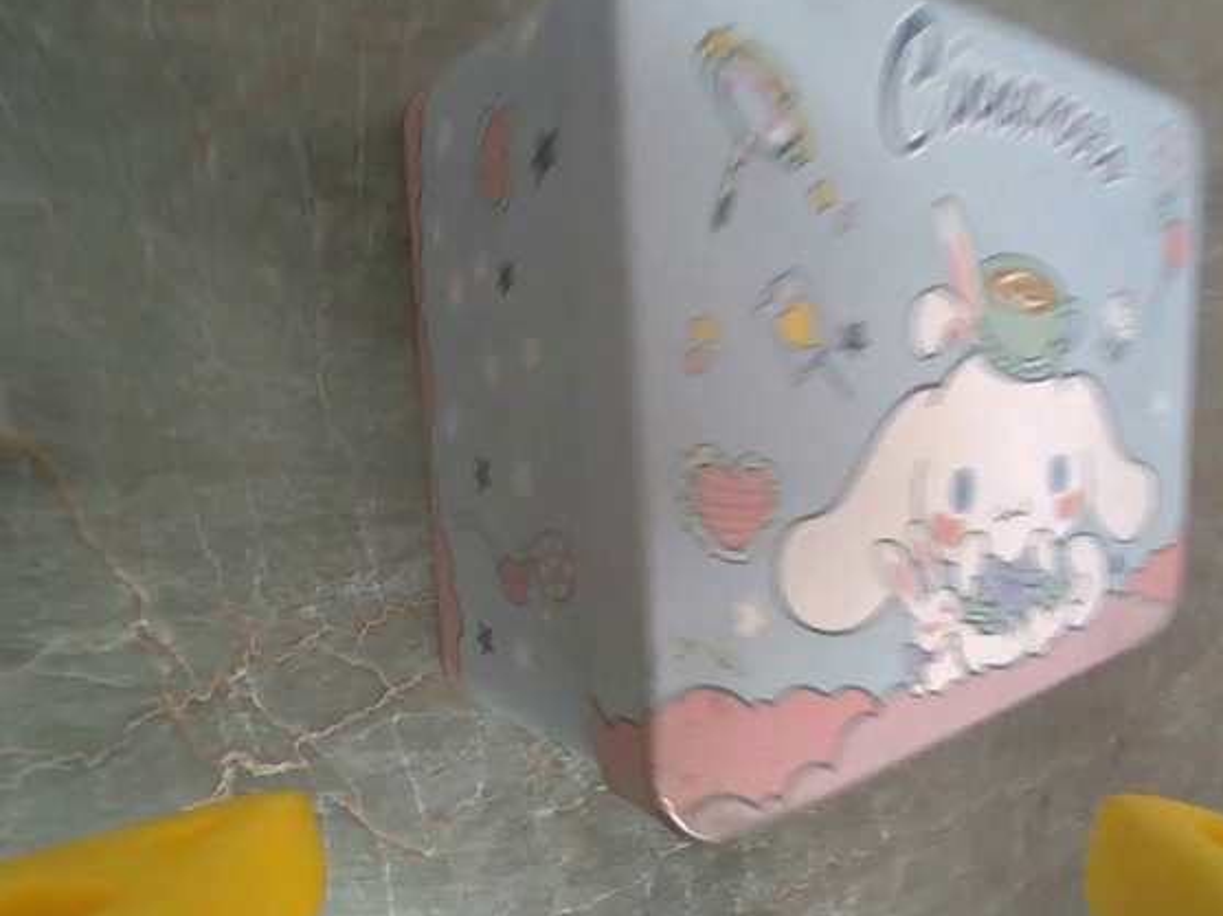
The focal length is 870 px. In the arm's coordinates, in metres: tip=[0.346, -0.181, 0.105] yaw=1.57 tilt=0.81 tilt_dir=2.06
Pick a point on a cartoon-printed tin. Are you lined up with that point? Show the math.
Cartoon-printed tin: pixel (806, 282)
Spot straight below the gripper: (369, 664)
Error right in the picture ≈ 0.039 m
Error up in the picture ≈ 0.065 m
Picture right, in the arm's axes = (cos(yaw), sin(yaw)) = (cos(1.57), sin(1.57)) = (0.001, 1.000)
Picture up, in the arm's axes = (-sin(yaw), cos(yaw)) = (-1.000, 0.001)
Move = error right * picture right + error up * picture up = 0.039 * (0.001, 1.000) + 0.065 * (-1.000, 0.001) = (-0.065, 0.039) m
Goal = tip + move = (0.346, -0.181) + (-0.065, 0.039) = (0.281, -0.142) m
Length of the move = sqrt((-0.065)^2 + 0.039^2) = 0.076 m
Lined up (within 0.02 m)? 0.076 >= 0.02, so no
